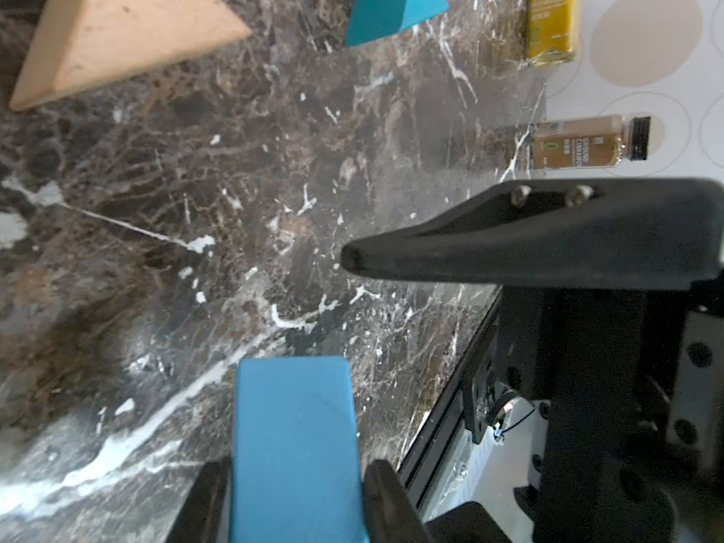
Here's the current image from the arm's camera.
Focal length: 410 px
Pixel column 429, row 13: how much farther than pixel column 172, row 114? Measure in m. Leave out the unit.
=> 0.076
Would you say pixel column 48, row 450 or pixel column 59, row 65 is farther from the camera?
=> pixel column 48, row 450
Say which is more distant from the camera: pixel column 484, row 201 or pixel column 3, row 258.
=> pixel column 484, row 201
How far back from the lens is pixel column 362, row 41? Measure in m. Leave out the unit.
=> 0.187
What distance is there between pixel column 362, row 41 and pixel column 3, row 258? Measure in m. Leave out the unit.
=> 0.164
